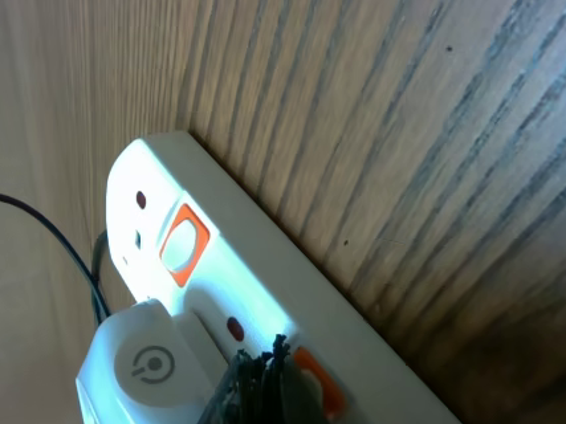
### What depth does the camera see the point at (147, 157) at?
A. 8.3 cm
B. 13.7 cm
B. 13.7 cm

### Give me the range from the camera to the point at (513, 412).
A. 2.2 cm
B. 8.4 cm
C. 16.5 cm
D. 4.3 cm
B. 8.4 cm

### Figure out whether the point at (247, 374) or the point at (36, 330) is nearer the camera.
A. the point at (36, 330)
B. the point at (247, 374)
B. the point at (247, 374)

### how far away is the point at (542, 133) from the camera in this shot
A. 38.7 cm
B. 12.1 cm
C. 6.8 cm
D. 21.7 cm
C. 6.8 cm

### What's the range from the camera to the point at (342, 333)?
A. 6.5 cm
B. 24.6 cm
C. 10.1 cm
D. 15.8 cm
C. 10.1 cm

### What's the depth to the point at (495, 204)?
A. 7.6 cm
B. 10.8 cm
A. 7.6 cm

### Estimate, in the real 3D scene, the distance from the point at (247, 374) to the point at (513, 412).
A. 1.5 cm
B. 2.8 cm
C. 5.3 cm
C. 5.3 cm

